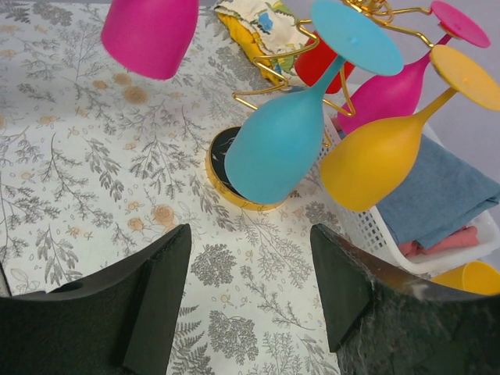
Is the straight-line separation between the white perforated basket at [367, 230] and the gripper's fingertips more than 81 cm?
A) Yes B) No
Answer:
B
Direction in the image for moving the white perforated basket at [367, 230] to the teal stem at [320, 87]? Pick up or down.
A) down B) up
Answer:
B
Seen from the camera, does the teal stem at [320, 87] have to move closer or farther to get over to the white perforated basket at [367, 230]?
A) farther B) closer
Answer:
A
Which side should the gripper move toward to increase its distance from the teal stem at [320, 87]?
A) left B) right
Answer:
A
